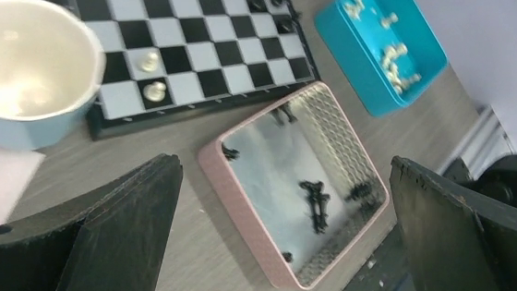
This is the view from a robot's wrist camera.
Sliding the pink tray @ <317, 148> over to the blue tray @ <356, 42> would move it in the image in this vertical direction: up.
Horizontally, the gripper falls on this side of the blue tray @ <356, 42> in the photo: left
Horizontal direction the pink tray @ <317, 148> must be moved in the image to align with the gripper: left.
